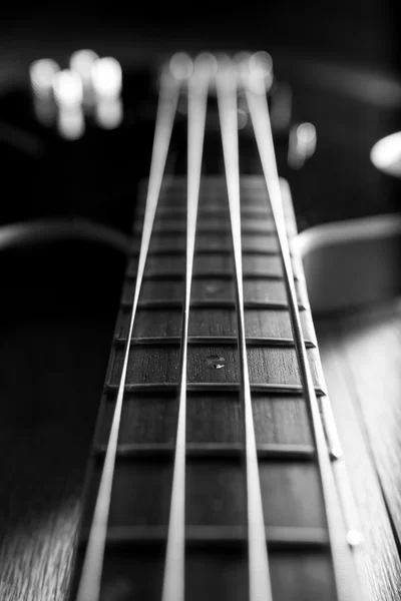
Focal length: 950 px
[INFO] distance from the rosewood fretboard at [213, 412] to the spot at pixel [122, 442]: 30 mm
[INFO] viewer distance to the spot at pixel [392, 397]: 365 mm
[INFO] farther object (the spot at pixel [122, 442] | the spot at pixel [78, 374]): The spot at pixel [78, 374]
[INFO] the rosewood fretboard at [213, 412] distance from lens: 297 mm
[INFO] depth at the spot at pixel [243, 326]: 334 mm
